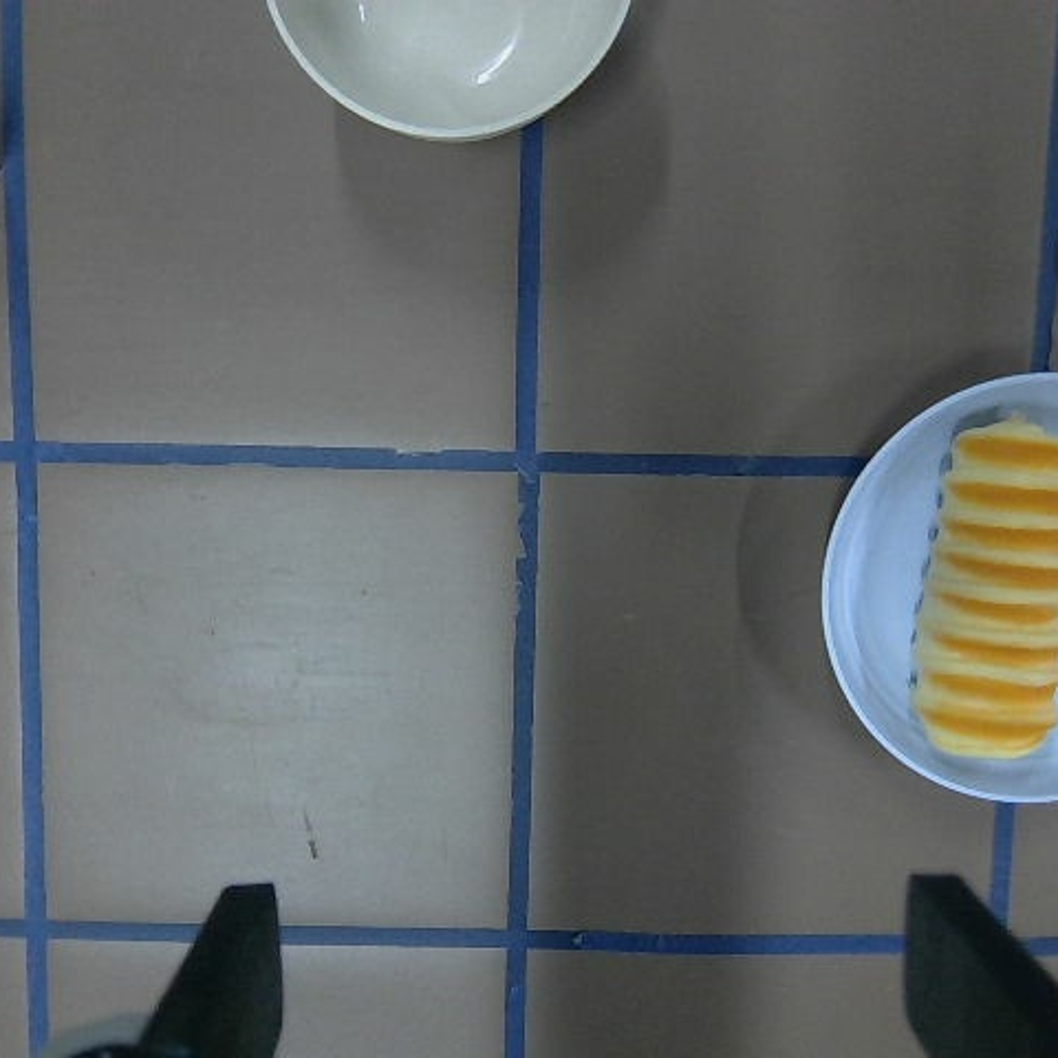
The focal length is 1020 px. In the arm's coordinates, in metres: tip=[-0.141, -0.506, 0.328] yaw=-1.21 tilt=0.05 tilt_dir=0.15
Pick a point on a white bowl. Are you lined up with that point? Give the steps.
White bowl: at (428, 67)
Spot straight below the gripper: (530, 609)
Gap right in the image ≈ -0.041 m
Gap up in the image ≈ 0.249 m
Image right, in the arm's axes = (cos(yaw), sin(yaw)) = (cos(-1.21), sin(-1.21)) = (0.353, -0.936)
Image up, in the arm's axes = (-sin(yaw), cos(yaw)) = (0.936, 0.353)
Move = gap right * image right + gap up * image up = -0.041 * (0.353, -0.936) + 0.249 * (0.936, 0.353) = (0.219, 0.126) m
New position = tip + move = (-0.141, -0.506) + (0.219, 0.126) = (0.078, -0.380) m
Length of the move = sqrt(0.219^2 + 0.126^2) = 0.253 m
Lined up (within 0.02 m)? 0.253 >= 0.02, so no
